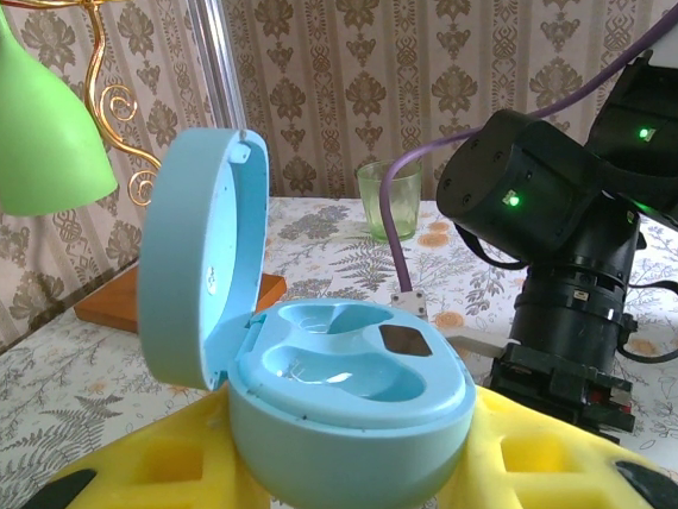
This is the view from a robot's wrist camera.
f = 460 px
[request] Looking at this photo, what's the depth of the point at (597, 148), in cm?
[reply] That's 27.6 cm.
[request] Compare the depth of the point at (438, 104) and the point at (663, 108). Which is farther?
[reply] The point at (438, 104) is further.
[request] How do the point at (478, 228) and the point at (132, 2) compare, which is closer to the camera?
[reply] The point at (478, 228), by the look of it.
